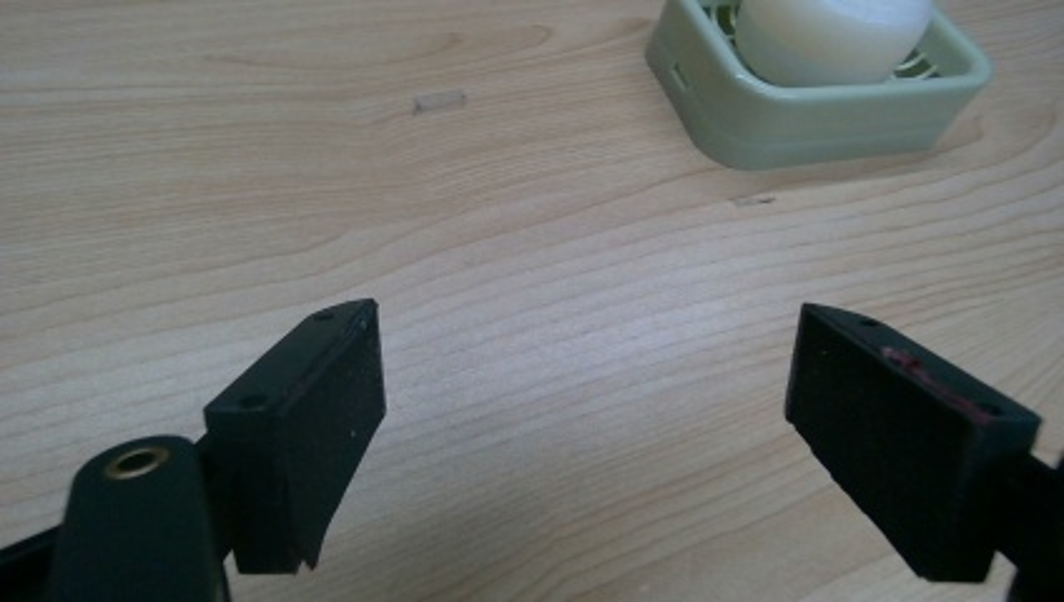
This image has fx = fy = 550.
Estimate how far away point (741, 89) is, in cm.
19.3
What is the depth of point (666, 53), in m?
0.228
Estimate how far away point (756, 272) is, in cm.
19.0
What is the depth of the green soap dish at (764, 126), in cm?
21.6
